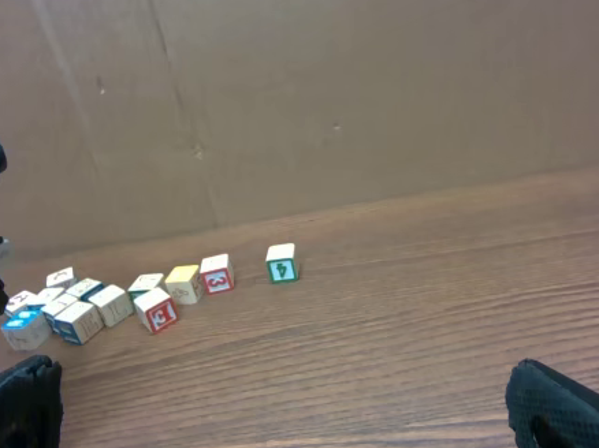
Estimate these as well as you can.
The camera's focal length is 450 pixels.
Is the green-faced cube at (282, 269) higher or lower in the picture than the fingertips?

Higher.

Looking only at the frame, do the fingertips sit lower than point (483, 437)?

No.

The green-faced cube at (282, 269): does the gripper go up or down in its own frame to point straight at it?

Down.

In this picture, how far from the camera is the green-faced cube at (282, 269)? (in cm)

47.6 cm.

